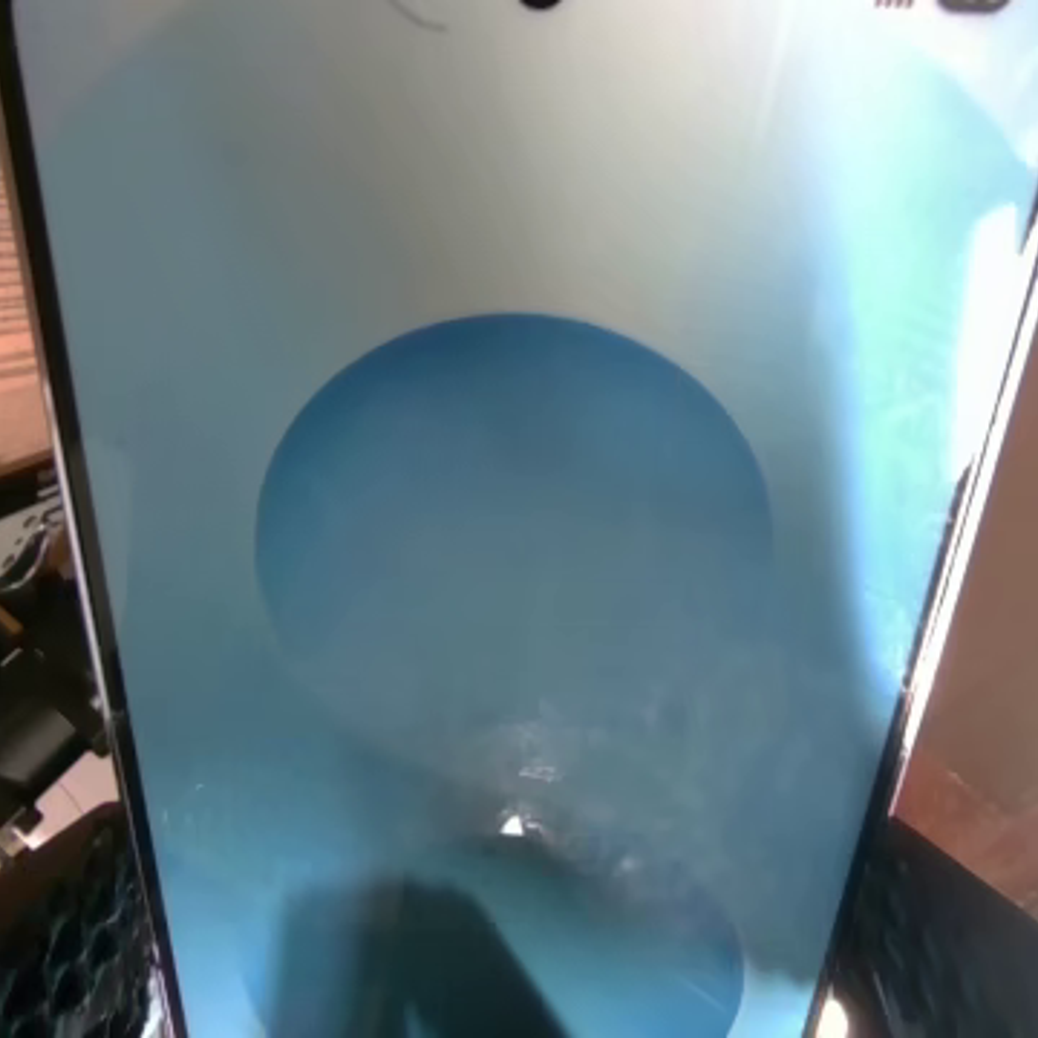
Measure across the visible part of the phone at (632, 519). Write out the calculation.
True size: about 7.1 cm
Edges: (73, 519), (973, 519)
Size in the image = 973 - 73 = 900 px
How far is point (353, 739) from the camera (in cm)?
8.4
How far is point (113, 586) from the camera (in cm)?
7.8
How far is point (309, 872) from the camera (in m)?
0.090
